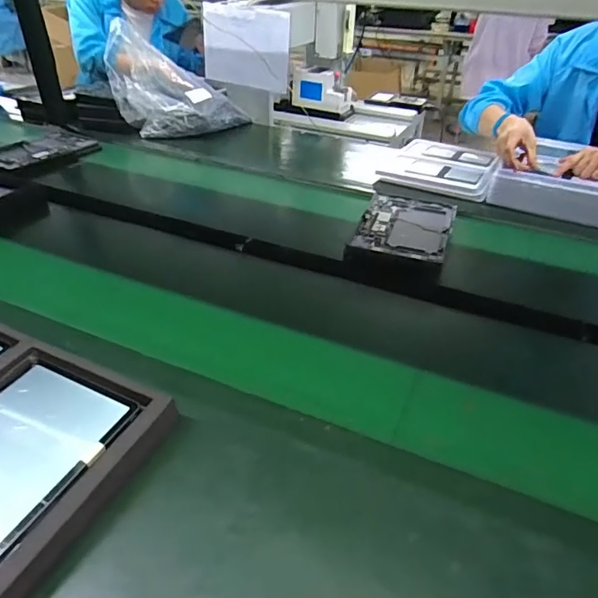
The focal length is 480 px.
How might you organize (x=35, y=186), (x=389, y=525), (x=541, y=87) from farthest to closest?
(x=541, y=87) > (x=35, y=186) > (x=389, y=525)

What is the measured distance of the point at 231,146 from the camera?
146.2 cm

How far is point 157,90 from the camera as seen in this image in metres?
1.39

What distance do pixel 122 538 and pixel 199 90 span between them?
3.950ft

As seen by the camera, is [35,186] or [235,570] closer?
[235,570]

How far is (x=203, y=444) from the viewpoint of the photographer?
52.9 cm

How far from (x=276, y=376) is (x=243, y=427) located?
151 millimetres

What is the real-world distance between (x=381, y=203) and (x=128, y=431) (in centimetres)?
69.8

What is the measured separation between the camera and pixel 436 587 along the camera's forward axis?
1.397ft

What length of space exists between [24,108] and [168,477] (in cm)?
147.3

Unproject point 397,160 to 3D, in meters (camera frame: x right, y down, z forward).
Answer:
(0.266, -0.373, 1.288)

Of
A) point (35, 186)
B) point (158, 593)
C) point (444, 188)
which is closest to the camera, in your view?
point (158, 593)

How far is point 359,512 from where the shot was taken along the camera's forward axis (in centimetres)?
46.9

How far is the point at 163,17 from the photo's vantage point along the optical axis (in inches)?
70.73

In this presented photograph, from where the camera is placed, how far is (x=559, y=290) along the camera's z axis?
2.835 feet

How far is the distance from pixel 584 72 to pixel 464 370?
856 mm

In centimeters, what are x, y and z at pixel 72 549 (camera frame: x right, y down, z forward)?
(-20.3, 22.5, 43.0)

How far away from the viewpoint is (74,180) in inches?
57.28

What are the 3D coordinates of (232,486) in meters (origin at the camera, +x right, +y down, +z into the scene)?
(-0.069, 0.194, 0.494)

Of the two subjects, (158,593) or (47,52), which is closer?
(158,593)

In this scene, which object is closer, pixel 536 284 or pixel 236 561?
pixel 236 561

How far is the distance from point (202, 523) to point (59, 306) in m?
0.48

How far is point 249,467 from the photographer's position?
51.1 cm
